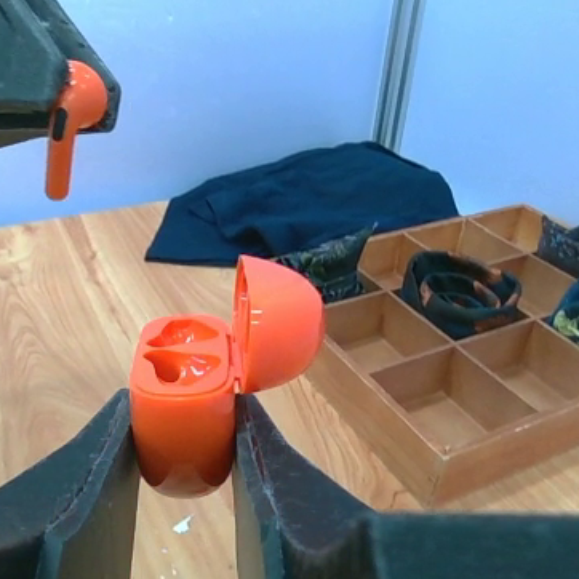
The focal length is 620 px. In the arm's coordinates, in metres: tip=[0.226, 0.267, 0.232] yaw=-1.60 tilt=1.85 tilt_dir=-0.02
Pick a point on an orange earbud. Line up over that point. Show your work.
Orange earbud: pixel (82, 104)
Going straight down, the gripper lands at: (187, 407)
Error right in the image ≈ -0.027 m
Error up in the image ≈ 0.034 m
Image right, in the arm's axes = (cos(yaw), sin(yaw)) = (cos(-1.60), sin(-1.60)) = (-0.029, -1.000)
Image up, in the arm's axes = (-sin(yaw), cos(yaw)) = (1.000, -0.029)
Move = error right * image right + error up * image up = -0.027 * (-0.029, -1.000) + 0.034 * (1.000, -0.029) = (0.035, 0.026) m
New position = tip + move = (0.226, 0.267) + (0.035, 0.026) = (0.261, 0.293) m
Length of the move = sqrt(0.035^2 + 0.026^2) = 0.044 m
Lined up to begin with (within 0.02 m)? 0.044 >= 0.02, so no
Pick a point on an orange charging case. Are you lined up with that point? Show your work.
Orange charging case: pixel (192, 365)
Going straight down, the gripper lands at: (187, 407)
Error right in the image ≈ 0.001 m
Error up in the image ≈ -0.014 m (measured in the arm's xy plane; from this camera angle, the point appears above the landing spot)
Image right, in the arm's axes = (cos(yaw), sin(yaw)) = (cos(-1.60), sin(-1.60)) = (-0.029, -1.000)
Image up, in the arm's axes = (-sin(yaw), cos(yaw)) = (1.000, -0.029)
Move = error right * image right + error up * image up = 0.001 * (-0.029, -1.000) + (-0.014) * (1.000, -0.029) = (-0.014, -0.001) m
New position = tip + move = (0.226, 0.267) + (-0.014, -0.001) = (0.212, 0.266) m
Length of the move = sqrt((-0.014)^2 + (-0.001)^2) = 0.014 m
Lined up (within 0.02 m)? 0.014 < 0.02, so yes
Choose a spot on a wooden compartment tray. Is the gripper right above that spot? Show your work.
Wooden compartment tray: pixel (455, 413)
Going straight down, the gripper lands at: (187, 407)
Error right in the image ≈ 0.196 m
Error up in the image ≈ 0.244 m
Image right, in the arm's axes = (cos(yaw), sin(yaw)) = (cos(-1.60), sin(-1.60)) = (-0.029, -1.000)
Image up, in the arm's axes = (-sin(yaw), cos(yaw)) = (1.000, -0.029)
Move = error right * image right + error up * image up = 0.196 * (-0.029, -1.000) + 0.244 * (1.000, -0.029) = (0.238, -0.203) m
New position = tip + move = (0.226, 0.267) + (0.238, -0.203) = (0.464, 0.064) m
Length of the move = sqrt(0.238^2 + (-0.203)^2) = 0.313 m
Lined up (within 0.02 m)? 0.313 >= 0.02, so no
